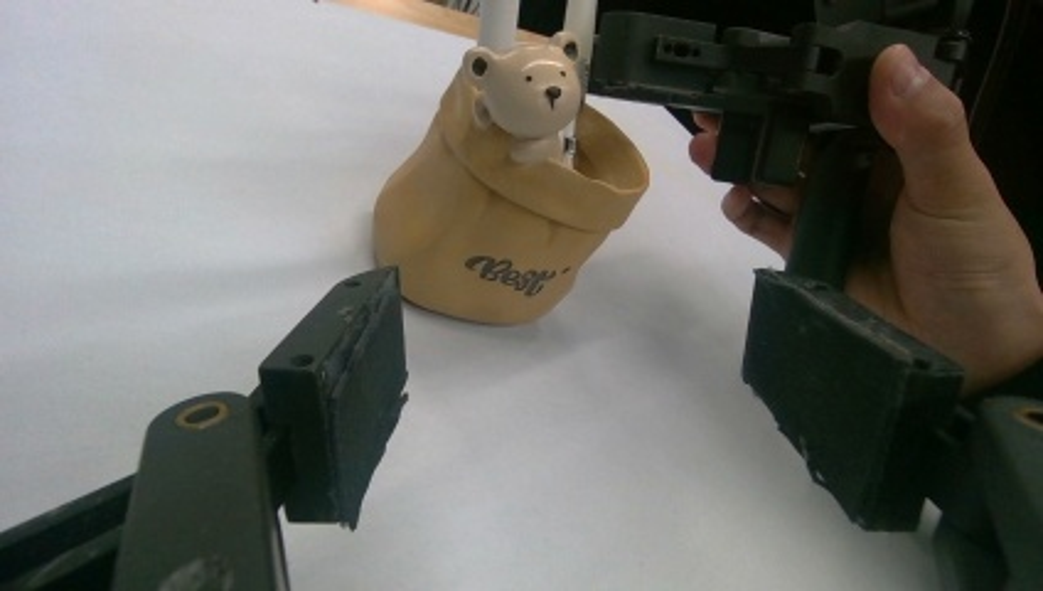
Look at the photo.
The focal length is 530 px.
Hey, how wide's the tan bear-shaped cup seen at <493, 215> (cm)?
I'd estimate 7.2 cm.
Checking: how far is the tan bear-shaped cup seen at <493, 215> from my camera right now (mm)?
171 mm, roughly.
